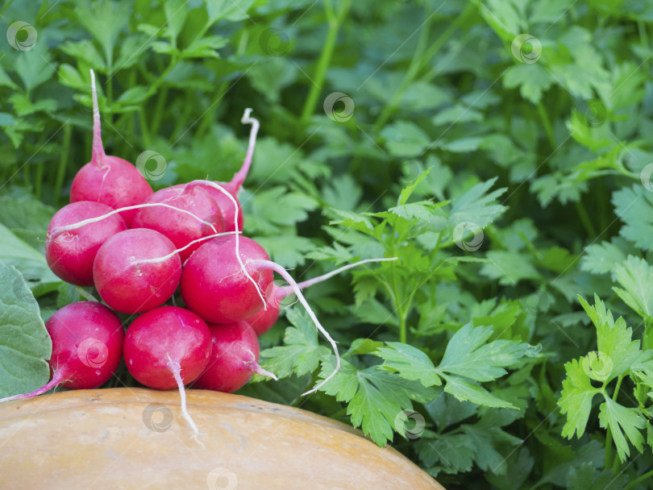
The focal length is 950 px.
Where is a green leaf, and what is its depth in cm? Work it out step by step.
Location: (372, 396)
Opposite edges: (321, 371), (405, 413)
Size in the image = √((405 - 321)² + (413 - 371)²) = 94 px
Real size ≈ 3.2 cm
Distance from the camera = focal length · real size / size in the image = 950 · 3.2 / 94 = 32.3 cm
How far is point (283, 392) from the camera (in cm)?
35.8
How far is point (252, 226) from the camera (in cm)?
42.2
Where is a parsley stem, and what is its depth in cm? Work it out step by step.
Location: (609, 429)
Opposite edges: (606, 469), (620, 375)
Size in the image = √((620 - 606)² + (469 - 375)²) = 95 px
Real size ≈ 3.3 cm
Distance from the camera = focal length · real size / size in the image = 950 · 3.3 / 95 = 33.0 cm
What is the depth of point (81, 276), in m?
0.331
